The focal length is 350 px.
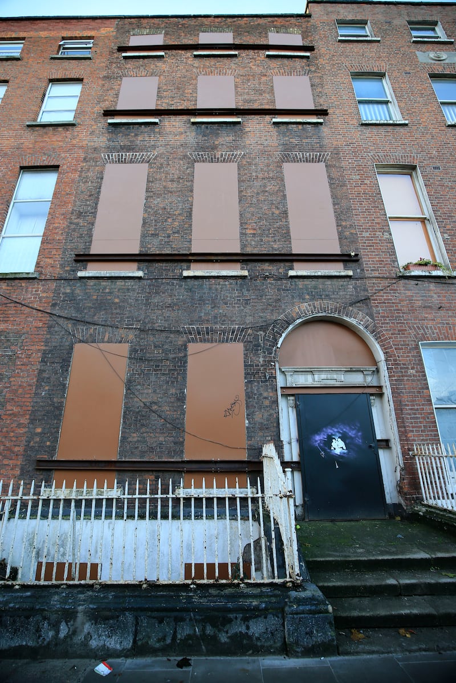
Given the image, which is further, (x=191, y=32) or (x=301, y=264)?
(x=191, y=32)

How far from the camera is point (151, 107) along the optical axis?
1026 cm

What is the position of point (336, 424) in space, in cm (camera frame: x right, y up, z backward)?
(222, -171, -707)

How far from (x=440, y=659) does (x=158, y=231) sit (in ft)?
28.3

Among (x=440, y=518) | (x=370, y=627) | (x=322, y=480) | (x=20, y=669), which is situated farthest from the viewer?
(x=322, y=480)

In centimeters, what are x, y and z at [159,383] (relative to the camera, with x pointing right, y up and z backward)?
(-140, -87, -710)

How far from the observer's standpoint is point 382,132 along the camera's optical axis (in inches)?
389

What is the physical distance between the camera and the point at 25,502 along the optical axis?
6258mm

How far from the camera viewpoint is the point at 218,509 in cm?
592

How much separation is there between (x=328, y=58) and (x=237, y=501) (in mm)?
13552

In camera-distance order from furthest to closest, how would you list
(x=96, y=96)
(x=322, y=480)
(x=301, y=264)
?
1. (x=96, y=96)
2. (x=301, y=264)
3. (x=322, y=480)

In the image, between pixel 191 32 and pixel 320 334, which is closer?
pixel 320 334

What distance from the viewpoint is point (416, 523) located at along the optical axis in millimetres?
6121

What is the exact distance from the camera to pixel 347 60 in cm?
1116

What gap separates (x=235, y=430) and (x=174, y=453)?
1263 mm

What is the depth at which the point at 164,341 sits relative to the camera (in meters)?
7.43

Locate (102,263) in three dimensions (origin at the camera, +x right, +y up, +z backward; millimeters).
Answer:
(-2964, 1857, -8195)

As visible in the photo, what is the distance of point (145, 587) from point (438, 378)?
6.73m

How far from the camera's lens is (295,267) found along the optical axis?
26.8 feet

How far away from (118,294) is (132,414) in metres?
2.75

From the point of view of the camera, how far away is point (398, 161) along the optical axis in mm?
9414

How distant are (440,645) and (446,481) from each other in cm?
288
